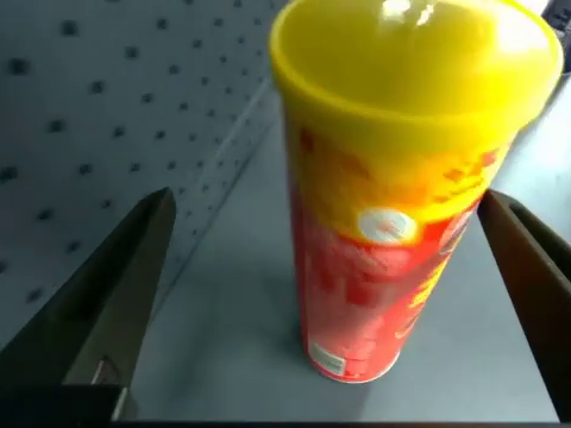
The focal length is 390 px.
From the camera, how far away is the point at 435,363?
0.252 meters

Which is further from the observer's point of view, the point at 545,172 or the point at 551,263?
the point at 545,172

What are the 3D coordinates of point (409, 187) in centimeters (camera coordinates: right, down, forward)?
(2.9, -0.6, 8.9)

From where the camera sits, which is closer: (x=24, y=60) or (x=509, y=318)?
(x=24, y=60)

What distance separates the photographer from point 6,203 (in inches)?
5.78

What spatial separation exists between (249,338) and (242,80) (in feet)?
0.633

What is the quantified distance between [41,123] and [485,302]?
284mm

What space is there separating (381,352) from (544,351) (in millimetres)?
104

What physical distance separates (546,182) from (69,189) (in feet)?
1.200

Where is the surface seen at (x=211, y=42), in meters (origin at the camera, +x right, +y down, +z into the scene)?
(-0.047, -0.108, 0.249)

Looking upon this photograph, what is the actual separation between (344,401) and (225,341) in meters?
0.086

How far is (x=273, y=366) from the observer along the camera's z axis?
0.253m

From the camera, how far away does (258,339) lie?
0.263 meters

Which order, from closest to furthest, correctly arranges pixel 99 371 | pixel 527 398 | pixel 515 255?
pixel 99 371, pixel 515 255, pixel 527 398

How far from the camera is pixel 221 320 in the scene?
27.1 centimetres

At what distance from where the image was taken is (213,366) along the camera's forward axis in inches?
10.00

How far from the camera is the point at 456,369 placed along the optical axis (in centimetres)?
24.9

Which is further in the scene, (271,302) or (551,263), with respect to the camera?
(271,302)

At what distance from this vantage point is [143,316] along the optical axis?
0.099 m

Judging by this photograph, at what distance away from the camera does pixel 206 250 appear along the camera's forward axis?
304 mm

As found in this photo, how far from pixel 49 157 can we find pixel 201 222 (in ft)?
0.492

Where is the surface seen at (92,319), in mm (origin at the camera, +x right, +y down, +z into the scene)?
(-38, 21, 77)

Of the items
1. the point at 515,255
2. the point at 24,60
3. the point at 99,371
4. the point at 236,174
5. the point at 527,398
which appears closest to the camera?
the point at 99,371
